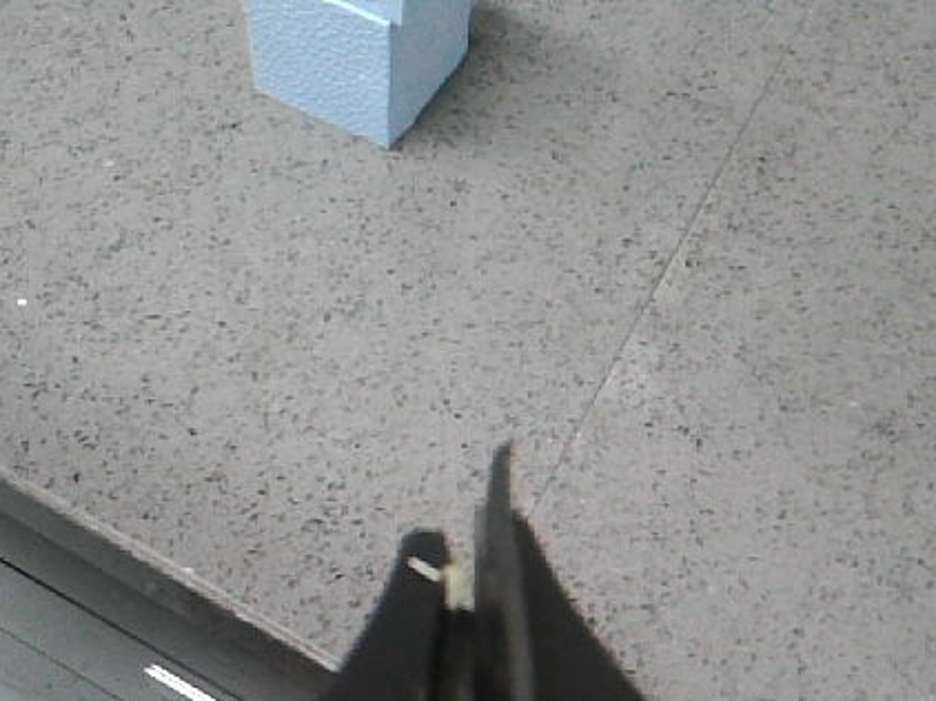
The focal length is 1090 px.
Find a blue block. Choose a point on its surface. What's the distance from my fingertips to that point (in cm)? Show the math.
Where the fingertips would meet: at (478, 611), depth ≈ 11.7 cm
Blue block: at (355, 69), depth ≈ 37.9 cm
Ahead = object depth − fingertip depth = 37.9 − 11.7 = 26.2 cm
Right of the fingertips ≈ -3.6 cm
Down from the fingertips ≈ -11.6 cm
Total distance = √(ahead² + right² + down²) = √(26.2² + (-3.6)² + (-11.6)²) = 28.9 cm
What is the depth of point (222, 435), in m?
0.33
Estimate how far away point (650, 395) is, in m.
0.35
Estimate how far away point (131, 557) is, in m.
0.31
